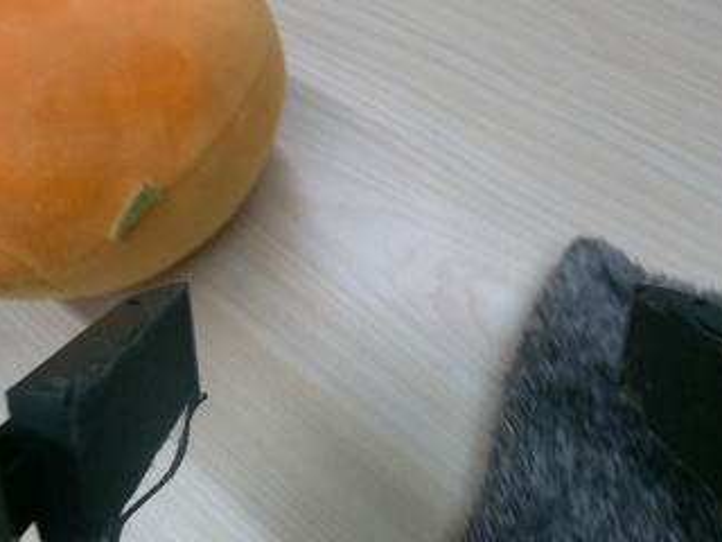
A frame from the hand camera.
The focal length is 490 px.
camera to the grey furry cloth at (585, 450) distance pls
(in cm) Answer in JSON. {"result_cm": 15.1}
How far does the camera sit from the plush toy at (66, 136)? (in cm) Answer in JSON. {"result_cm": 12.4}
Say the depth of pixel (626, 509). (in cm) Answer in JSON. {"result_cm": 14.6}
depth from camera for pixel (623, 495)
(in cm) Answer in JSON. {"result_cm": 14.7}
